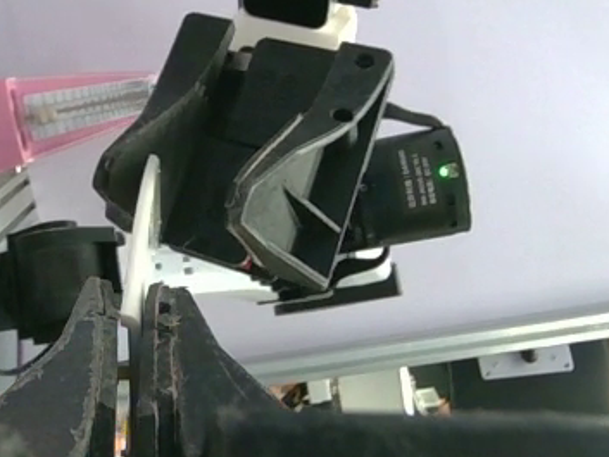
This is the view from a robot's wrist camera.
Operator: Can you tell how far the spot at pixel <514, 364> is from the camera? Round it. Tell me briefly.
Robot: The depth is 109cm.
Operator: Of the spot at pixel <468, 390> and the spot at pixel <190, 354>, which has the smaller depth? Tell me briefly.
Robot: Going with the spot at pixel <190, 354>.
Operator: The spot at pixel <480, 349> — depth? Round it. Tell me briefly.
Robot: That's 93cm.
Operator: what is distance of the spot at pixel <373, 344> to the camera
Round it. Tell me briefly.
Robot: Roughly 93cm.
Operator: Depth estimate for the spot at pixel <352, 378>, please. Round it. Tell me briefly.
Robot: 106cm from the camera.
